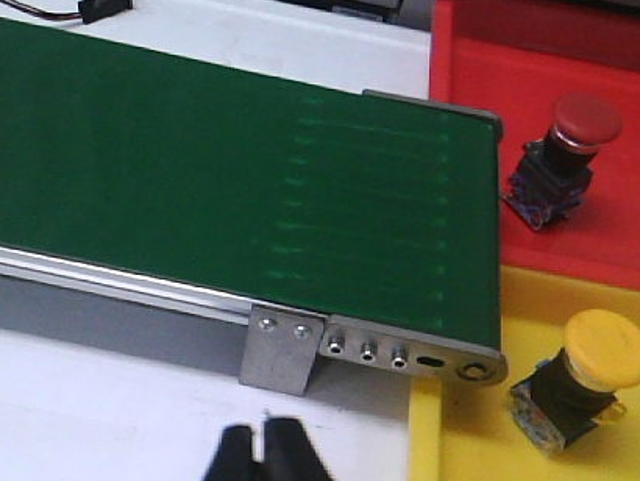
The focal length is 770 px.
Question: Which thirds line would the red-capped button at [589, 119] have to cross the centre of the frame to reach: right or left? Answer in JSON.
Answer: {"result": "left"}

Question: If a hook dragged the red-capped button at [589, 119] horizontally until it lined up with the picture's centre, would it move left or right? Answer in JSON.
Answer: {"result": "left"}

